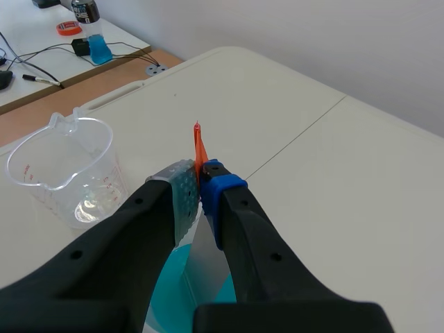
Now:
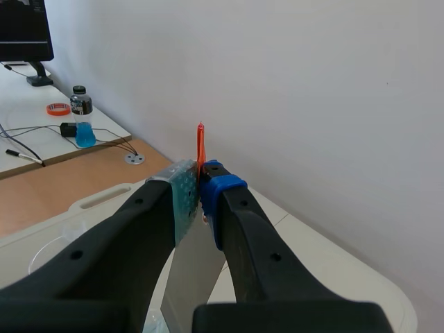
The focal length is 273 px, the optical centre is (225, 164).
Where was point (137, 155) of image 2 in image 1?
[159, 66]
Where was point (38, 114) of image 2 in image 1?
[49, 35]
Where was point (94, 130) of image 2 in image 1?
[109, 44]
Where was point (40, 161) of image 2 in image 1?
[58, 83]
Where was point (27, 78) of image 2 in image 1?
[33, 0]
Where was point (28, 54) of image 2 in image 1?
out of view
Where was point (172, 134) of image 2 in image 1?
[194, 33]
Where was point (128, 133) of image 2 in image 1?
[147, 44]
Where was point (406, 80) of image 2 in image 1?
out of view
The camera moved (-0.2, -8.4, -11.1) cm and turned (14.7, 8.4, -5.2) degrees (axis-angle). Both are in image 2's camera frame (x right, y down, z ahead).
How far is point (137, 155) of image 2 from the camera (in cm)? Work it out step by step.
In image 1: (159, 66)
Lens distortion: small
With the camera's turn undone = (159, 66) rotated by (-14.7, -8.4, 5.2) degrees = (126, 130)
Disparity in y = 130 - 155 = -25 px
Pixels from centre = 130 - 164 = -34 px
Depth = (focal length × move down - pixels from centre × move ahead) / disparity = (273 × (-8.4) - (-34) × (-11.1)) / (-25) = (-2293.2 - 377.4) / (-25) = -2670.6 / (-25) = 106.8 cm
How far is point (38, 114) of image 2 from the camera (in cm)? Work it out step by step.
In image 1: (49, 35)
Lens distortion: small
With the camera's turn undone = (49, 35) rotated by (-14.7, -8.4, 5.2) degrees = (17, 87)
Disparity in y = 87 - 114 = -27 px
Pixels from centre = 87 - 164 = -77 px
Depth = (focal length × move down - pixels from centre × move ahead) / disparity = (273 × (-8.4) - (-77) × (-11.1)) / (-27) = (-2293.2 - 854.7) / (-27) = -3147.9 / (-27) = 116.6 cm
